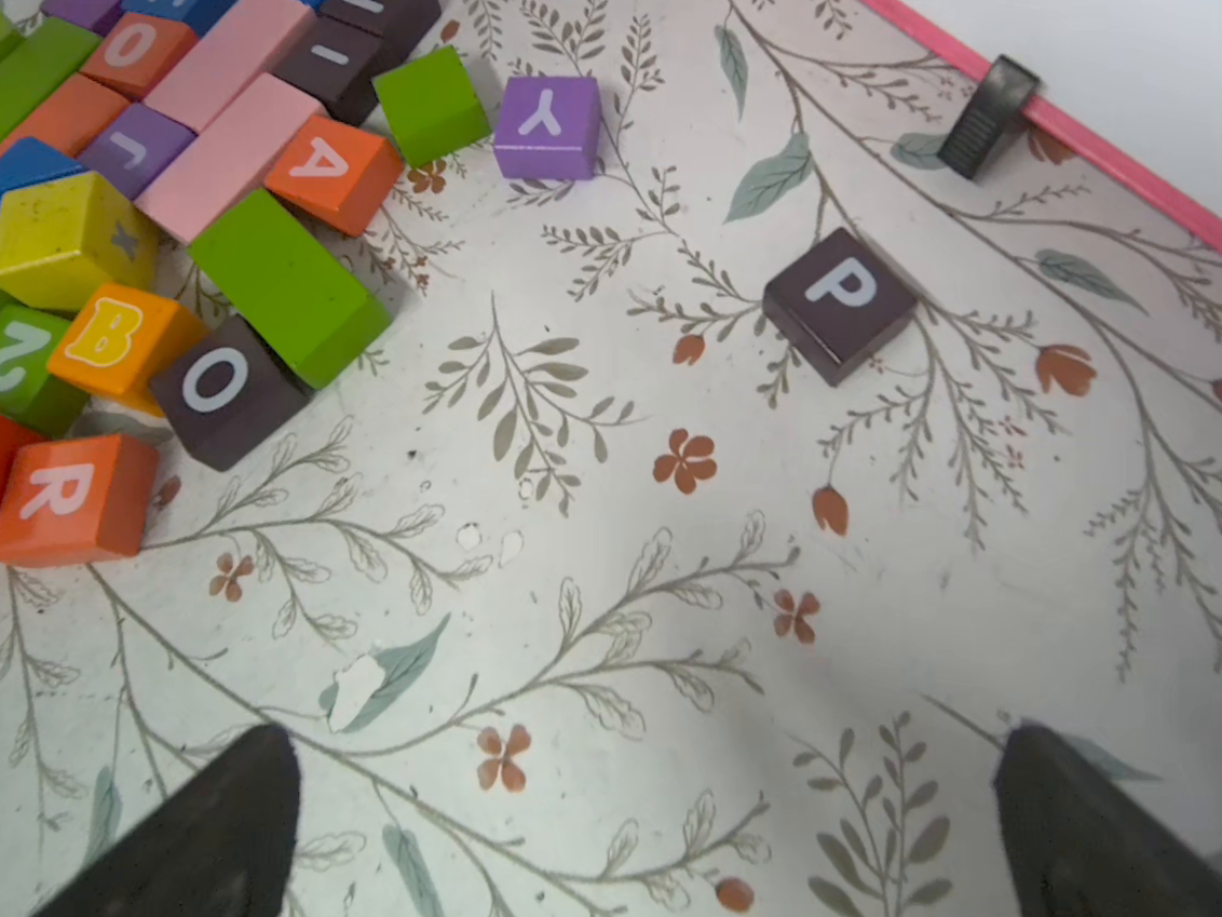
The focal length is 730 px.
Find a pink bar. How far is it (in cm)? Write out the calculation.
Position in the image: (239, 145)
Opposite edges: (162, 226), (298, 90)
Apparent span = sqrt((298 - 162)^2 + (226 - 90)^2) = 192 px
Physical span: about 6.0 cm
Distance from the camera = focal length * physical span / apparent span = 730 * 6.0 / 192 = 22.8 cm
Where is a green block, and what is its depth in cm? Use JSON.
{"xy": [317, 315], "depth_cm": 20.9}
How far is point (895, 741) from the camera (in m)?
0.165
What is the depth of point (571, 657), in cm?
17.9
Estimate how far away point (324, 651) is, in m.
0.185
